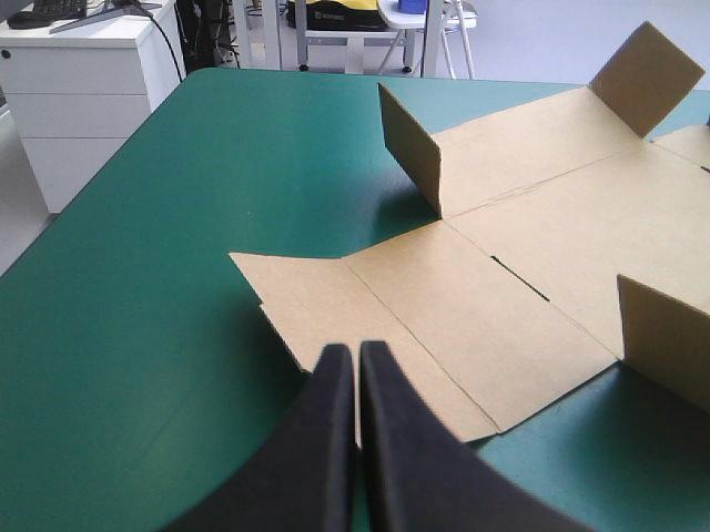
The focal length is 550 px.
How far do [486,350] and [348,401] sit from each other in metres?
0.28

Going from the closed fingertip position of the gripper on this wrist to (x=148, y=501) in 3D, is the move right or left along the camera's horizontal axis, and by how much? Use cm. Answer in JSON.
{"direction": "left", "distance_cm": 10.2}

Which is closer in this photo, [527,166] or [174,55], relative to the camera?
[527,166]

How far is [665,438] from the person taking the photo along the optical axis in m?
0.30

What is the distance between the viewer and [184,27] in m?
2.13

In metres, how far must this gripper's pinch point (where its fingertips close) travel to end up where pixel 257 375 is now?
0.23

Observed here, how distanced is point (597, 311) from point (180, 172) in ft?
1.24

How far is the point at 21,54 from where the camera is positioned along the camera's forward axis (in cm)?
144.1

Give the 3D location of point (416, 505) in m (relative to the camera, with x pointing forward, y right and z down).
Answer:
(0.062, 0.007, 0.030)

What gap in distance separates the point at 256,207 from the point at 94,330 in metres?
0.17

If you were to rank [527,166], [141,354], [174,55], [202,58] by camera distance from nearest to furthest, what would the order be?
[141,354]
[527,166]
[174,55]
[202,58]

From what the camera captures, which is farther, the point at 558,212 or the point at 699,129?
the point at 699,129

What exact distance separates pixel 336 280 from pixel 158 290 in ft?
0.42

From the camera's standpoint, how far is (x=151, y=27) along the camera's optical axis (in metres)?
1.54

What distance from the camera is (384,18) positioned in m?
2.22

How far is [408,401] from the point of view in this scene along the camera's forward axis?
9.0 centimetres

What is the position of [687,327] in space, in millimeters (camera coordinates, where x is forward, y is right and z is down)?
(287, 174, 46)

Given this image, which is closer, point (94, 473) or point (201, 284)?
point (94, 473)

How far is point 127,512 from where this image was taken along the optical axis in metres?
0.27

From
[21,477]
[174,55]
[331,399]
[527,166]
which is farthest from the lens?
[174,55]

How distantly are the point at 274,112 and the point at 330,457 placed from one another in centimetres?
58.9

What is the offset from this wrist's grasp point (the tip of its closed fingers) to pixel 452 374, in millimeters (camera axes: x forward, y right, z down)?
(218, 61, 52)

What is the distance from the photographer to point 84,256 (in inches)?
16.68

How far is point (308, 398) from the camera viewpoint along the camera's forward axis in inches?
3.62

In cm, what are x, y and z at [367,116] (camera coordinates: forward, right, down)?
(62.5, 2.0, -13.9)

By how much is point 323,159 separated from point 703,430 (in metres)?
0.38

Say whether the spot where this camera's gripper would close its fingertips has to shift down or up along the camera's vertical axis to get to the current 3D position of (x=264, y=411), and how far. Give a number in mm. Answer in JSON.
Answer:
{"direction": "down", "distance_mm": 68}
